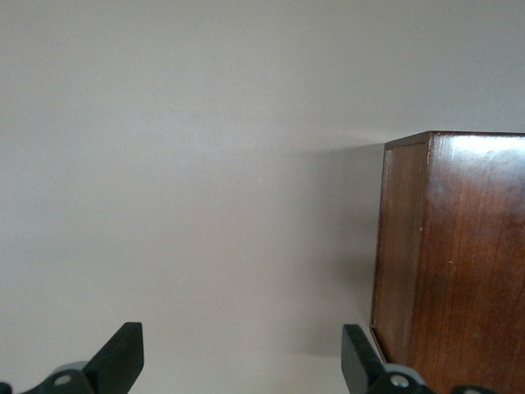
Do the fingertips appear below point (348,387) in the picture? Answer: no
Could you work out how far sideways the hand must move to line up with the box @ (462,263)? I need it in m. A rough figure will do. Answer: right: 0.25
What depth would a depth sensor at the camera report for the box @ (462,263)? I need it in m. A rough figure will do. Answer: 0.40
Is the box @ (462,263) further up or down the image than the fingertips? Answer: up
